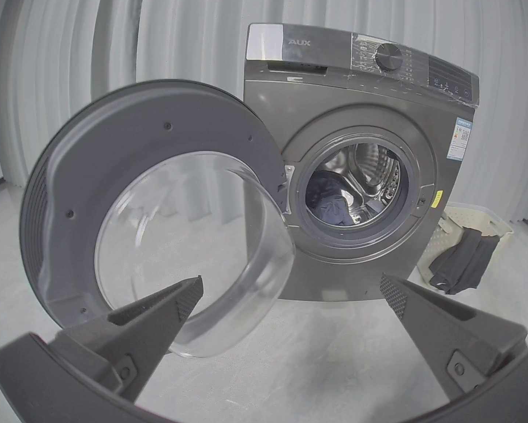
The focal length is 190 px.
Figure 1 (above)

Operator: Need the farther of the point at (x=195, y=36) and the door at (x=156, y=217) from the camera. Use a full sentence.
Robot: Between the door at (x=156, y=217) and the point at (x=195, y=36), the one that lies farther from the camera is the point at (x=195, y=36).
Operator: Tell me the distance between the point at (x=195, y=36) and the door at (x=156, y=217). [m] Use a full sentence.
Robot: The point at (x=195, y=36) and the door at (x=156, y=217) are 0.918 metres apart.
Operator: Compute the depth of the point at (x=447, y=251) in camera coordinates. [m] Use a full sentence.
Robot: Along the camera's viewing axis, the point at (x=447, y=251) is 0.534 metres out.
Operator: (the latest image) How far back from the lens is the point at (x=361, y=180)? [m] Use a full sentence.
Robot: Measured from the camera, the point at (x=361, y=180) is 0.713 metres away.
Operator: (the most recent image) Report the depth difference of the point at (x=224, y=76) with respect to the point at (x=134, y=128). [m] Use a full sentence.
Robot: Relative to the camera, the point at (x=224, y=76) is deeper than the point at (x=134, y=128) by 0.585 metres.
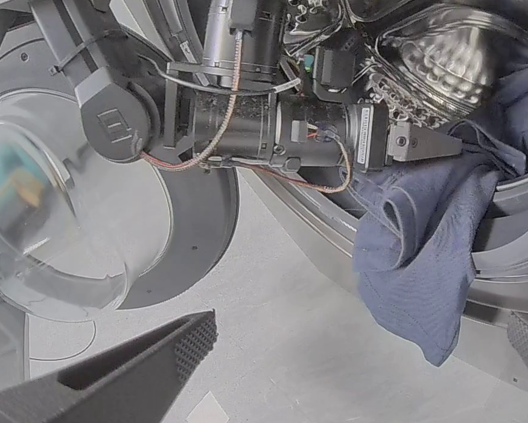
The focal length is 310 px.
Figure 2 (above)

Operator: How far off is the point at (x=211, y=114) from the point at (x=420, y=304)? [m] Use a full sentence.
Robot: Measured in 3D, the distance from the point at (x=420, y=304) to the point at (x=211, y=114) is 0.203 metres.
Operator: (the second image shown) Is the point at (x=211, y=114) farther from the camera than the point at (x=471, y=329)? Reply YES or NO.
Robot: NO.
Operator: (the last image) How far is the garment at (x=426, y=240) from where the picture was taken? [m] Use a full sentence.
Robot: The scene depth at the garment at (x=426, y=240) is 0.217 metres.
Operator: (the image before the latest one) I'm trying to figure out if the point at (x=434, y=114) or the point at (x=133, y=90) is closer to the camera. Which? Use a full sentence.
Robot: Between the point at (x=434, y=114) and the point at (x=133, y=90), the one more in the foreground is the point at (x=133, y=90).
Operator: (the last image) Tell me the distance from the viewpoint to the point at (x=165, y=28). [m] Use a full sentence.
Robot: Along the camera's viewing axis, the point at (x=165, y=28) is 0.302 metres out.
